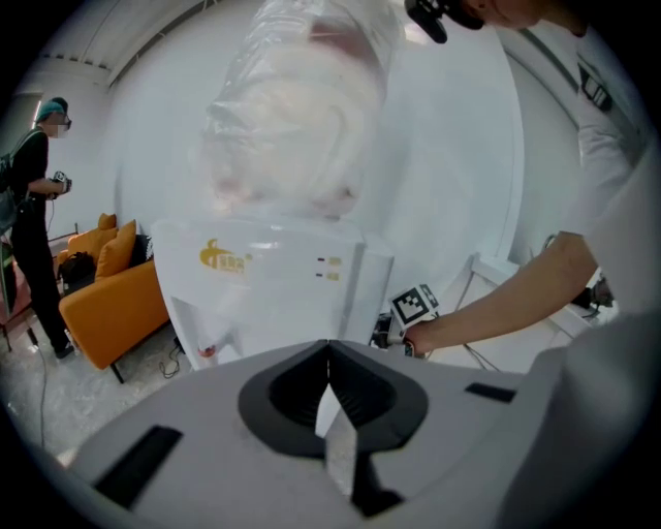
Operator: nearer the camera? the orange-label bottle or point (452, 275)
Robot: Orange-label bottle not found.
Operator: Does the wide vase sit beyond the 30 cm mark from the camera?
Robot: Not in the image.
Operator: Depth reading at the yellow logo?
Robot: About 12.7 cm.
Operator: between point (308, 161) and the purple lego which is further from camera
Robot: No purple lego visible.
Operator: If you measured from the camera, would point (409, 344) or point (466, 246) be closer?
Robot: Point (409, 344).
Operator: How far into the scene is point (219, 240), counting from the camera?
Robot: About 12.2 cm.
